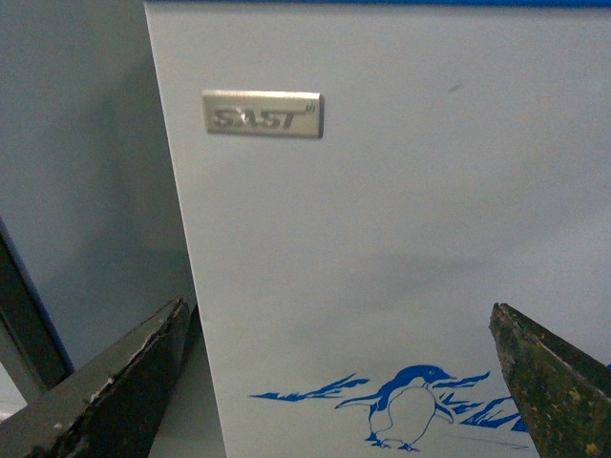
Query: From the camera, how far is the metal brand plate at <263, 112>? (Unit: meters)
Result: It's about 0.221 m away.
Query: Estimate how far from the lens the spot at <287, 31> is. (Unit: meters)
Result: Its depth is about 0.198 m.
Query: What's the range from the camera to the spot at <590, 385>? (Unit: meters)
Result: The camera is 0.070 m from the spot at <590, 385>.
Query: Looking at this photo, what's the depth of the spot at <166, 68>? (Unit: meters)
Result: The camera is 0.215 m from the spot at <166, 68>.
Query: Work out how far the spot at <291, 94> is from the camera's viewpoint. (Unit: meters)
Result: The camera is 0.214 m from the spot at <291, 94>.
